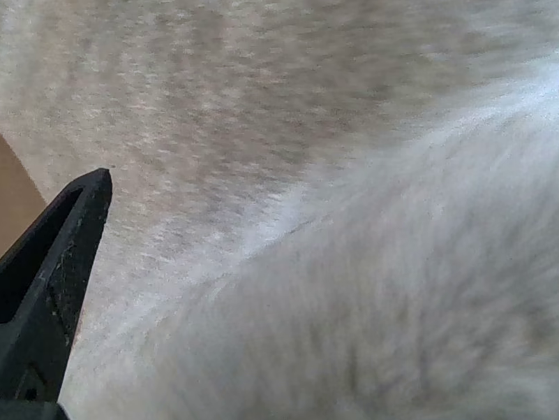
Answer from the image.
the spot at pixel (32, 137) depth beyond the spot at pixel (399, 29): 5 inches
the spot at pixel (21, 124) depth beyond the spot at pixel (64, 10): 2 inches
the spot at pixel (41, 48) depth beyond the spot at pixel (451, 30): 4 inches
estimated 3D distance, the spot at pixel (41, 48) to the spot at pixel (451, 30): 8 inches
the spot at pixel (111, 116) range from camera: 9 inches
